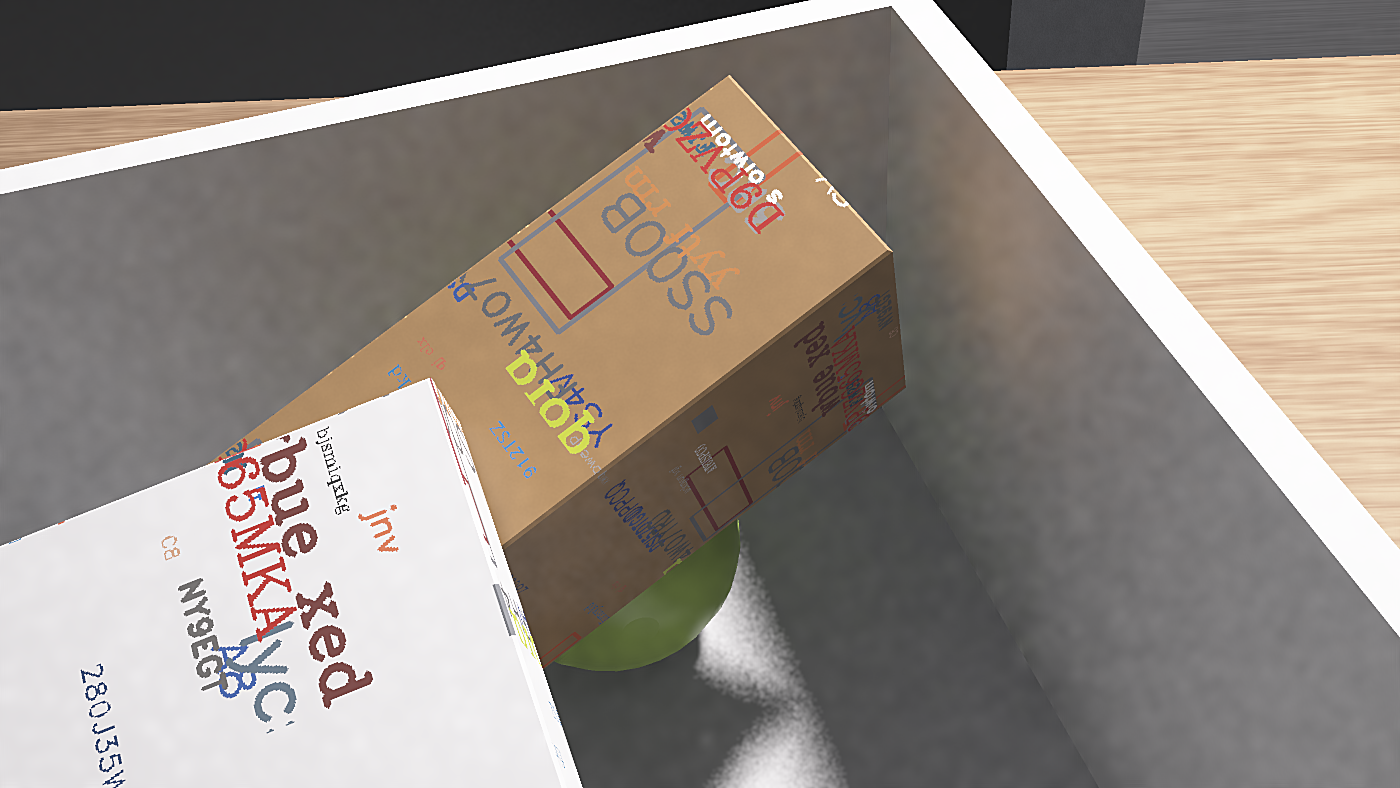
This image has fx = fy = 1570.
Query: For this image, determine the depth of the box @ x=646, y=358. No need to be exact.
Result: 0.36 metres.
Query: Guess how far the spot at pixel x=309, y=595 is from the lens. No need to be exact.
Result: About 0.32 metres.
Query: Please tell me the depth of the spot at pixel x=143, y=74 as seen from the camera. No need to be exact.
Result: I'd say 2.11 metres.
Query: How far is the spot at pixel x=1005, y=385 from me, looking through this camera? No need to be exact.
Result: It's roughly 0.46 metres from the lens.
